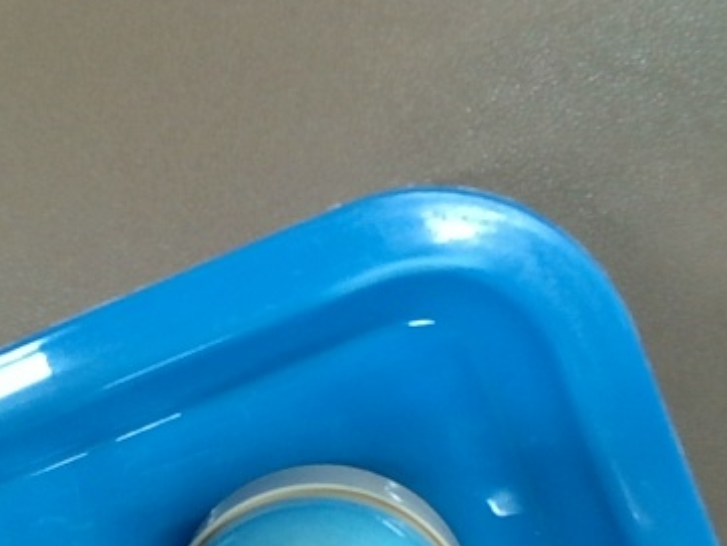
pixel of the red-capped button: Not found
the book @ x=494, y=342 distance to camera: Not visible
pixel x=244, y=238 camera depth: 6.4 in
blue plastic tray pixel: x=514, y=349
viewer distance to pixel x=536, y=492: 6.2 in
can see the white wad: False
